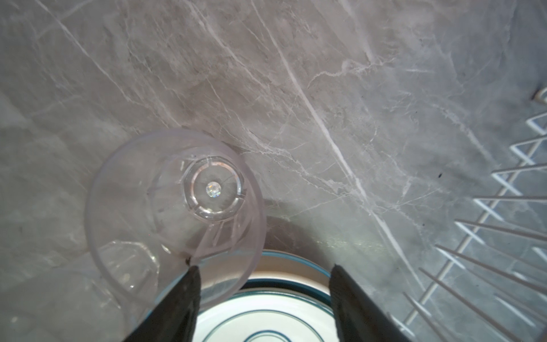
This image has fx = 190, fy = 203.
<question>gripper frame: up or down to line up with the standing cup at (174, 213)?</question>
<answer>down</answer>
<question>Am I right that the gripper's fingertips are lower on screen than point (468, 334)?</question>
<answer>no</answer>
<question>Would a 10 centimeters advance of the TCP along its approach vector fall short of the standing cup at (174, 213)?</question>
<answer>no</answer>
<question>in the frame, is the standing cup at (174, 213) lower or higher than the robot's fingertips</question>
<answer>higher</answer>
